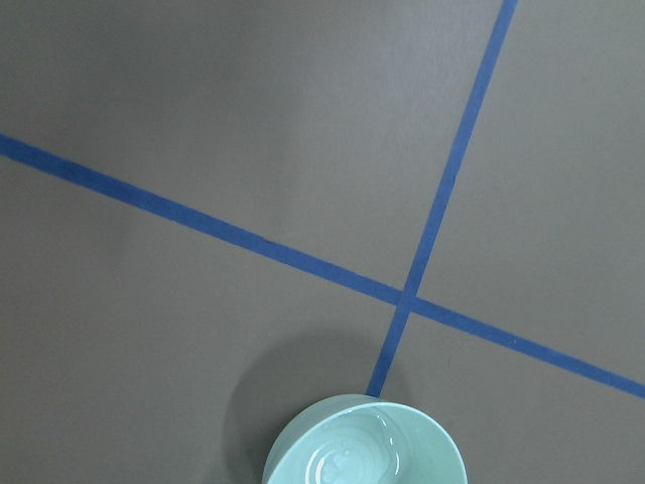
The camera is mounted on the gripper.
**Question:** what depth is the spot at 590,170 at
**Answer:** Its depth is about 0.334 m.

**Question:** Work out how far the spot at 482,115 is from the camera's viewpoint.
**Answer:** Around 0.307 m.

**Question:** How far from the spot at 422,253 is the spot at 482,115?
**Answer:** 0.099 m

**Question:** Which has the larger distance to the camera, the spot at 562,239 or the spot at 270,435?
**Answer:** The spot at 562,239, I'd say.

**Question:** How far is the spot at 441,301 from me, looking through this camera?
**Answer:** The depth is 0.307 m.

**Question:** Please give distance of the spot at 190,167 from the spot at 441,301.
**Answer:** They're about 0.177 m apart.

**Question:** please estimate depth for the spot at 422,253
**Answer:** It's 0.300 m away.

